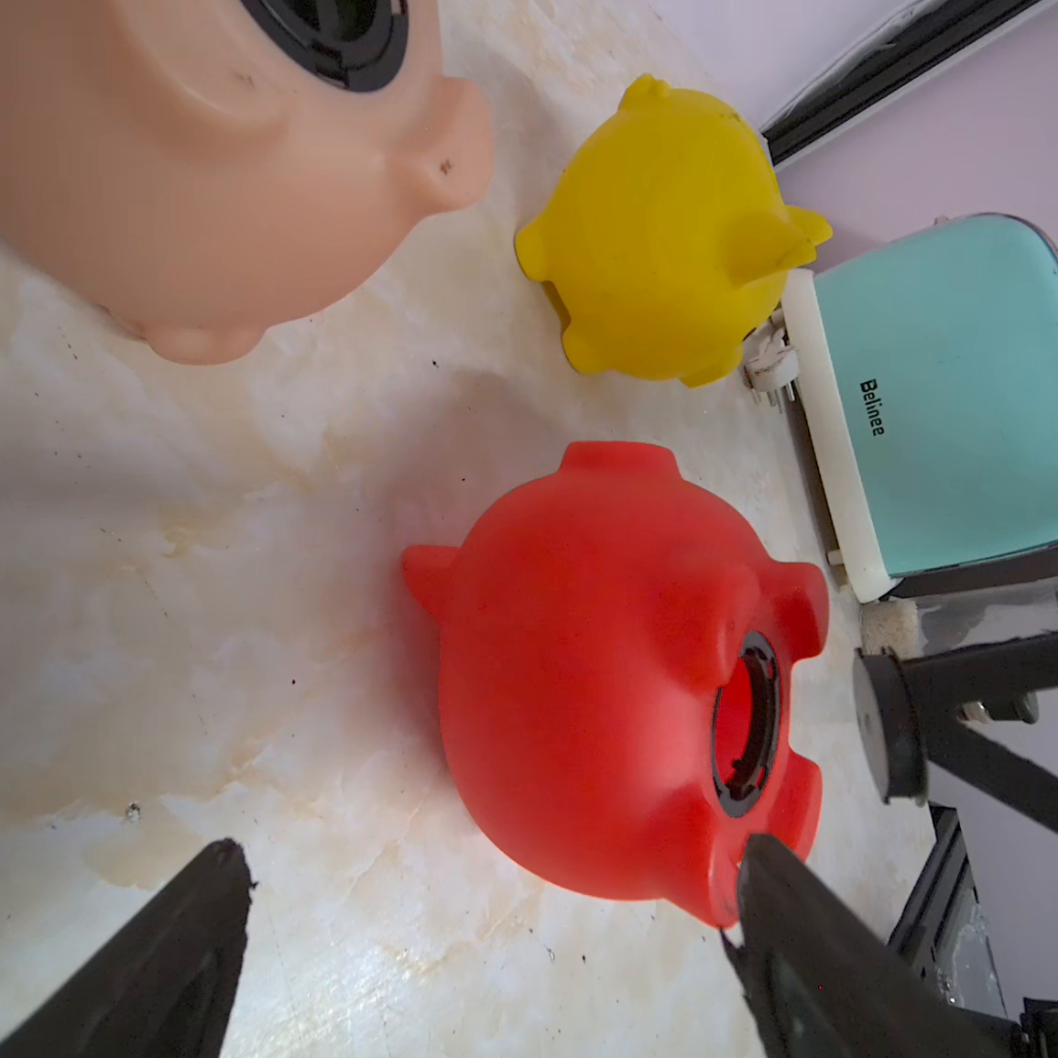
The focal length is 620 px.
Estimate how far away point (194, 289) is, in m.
0.125
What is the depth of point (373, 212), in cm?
12.1
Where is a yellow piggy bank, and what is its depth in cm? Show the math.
Location: (656, 238)
Opposite edges: (563, 172), (767, 321)
Span in the image = √((767 - 563)² + (321 - 172)²) = 253 px
Physical span ≈ 10.8 cm
Depth = focal length × physical span / span in the image = 620 × 10.8 / 253 = 26.5 cm
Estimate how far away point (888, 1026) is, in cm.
6.2
